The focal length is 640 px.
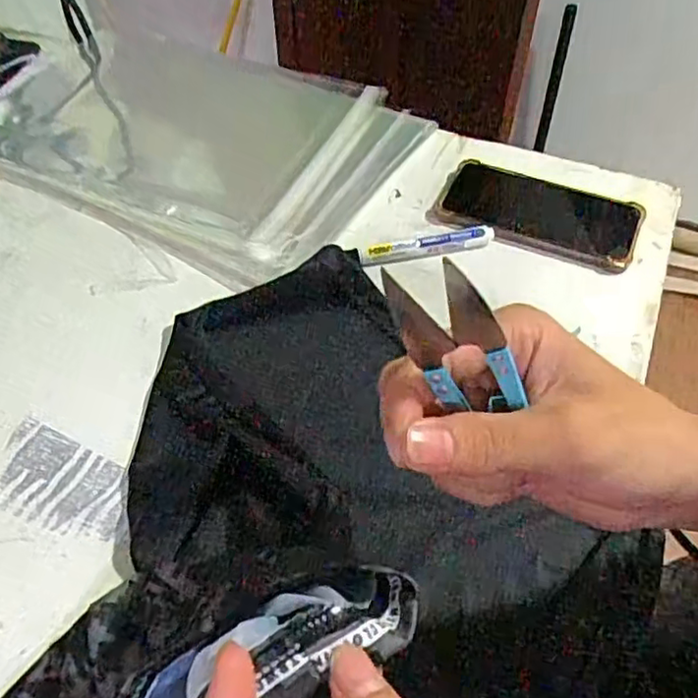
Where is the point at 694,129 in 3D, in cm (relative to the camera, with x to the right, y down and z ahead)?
(76.8, -48.9, 143.0)

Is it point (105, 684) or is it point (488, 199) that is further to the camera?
point (488, 199)

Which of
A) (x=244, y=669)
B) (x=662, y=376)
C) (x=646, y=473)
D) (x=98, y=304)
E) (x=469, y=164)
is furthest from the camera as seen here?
(x=662, y=376)

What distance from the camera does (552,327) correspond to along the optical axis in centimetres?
23.1

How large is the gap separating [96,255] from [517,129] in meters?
1.431

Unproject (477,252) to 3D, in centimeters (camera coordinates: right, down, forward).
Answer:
(10.6, -8.0, 53.0)

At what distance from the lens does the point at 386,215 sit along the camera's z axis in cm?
57.0

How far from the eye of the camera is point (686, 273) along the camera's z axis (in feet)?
5.377

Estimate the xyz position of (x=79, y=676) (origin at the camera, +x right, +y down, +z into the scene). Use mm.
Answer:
(-132, 160, 314)

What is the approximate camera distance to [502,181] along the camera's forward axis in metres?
0.567

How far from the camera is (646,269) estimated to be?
51.6 centimetres

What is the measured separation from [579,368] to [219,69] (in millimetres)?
835

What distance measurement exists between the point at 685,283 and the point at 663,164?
30.1cm

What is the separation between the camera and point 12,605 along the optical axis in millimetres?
373

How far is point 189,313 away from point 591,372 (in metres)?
0.337

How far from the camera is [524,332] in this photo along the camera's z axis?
8.83 inches

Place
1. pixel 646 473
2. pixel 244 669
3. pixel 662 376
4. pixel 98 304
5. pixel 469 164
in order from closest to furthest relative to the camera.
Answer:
pixel 244 669 < pixel 646 473 < pixel 98 304 < pixel 469 164 < pixel 662 376

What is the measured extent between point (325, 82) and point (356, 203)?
21.5 cm

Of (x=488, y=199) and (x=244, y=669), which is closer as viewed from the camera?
(x=244, y=669)

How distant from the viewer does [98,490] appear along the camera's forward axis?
41.4 cm

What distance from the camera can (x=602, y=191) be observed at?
564 millimetres

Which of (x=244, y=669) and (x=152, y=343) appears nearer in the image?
(x=244, y=669)

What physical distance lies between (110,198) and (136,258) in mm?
70
